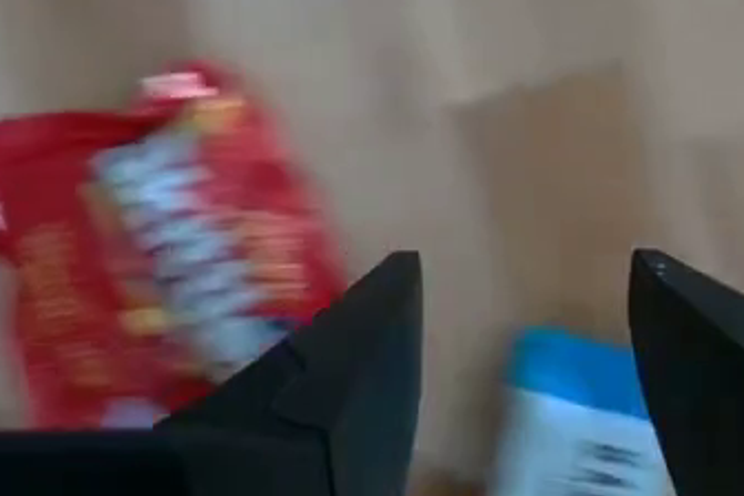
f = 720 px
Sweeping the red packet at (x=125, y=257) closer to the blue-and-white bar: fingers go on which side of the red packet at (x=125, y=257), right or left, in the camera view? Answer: left
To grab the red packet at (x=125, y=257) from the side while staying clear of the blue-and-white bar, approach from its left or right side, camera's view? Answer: left
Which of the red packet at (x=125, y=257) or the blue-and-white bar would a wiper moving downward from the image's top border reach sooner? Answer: the red packet
